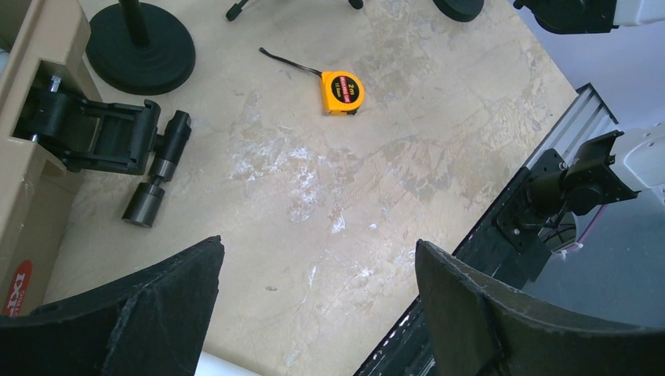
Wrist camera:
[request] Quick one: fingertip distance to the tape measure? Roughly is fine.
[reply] 333 mm
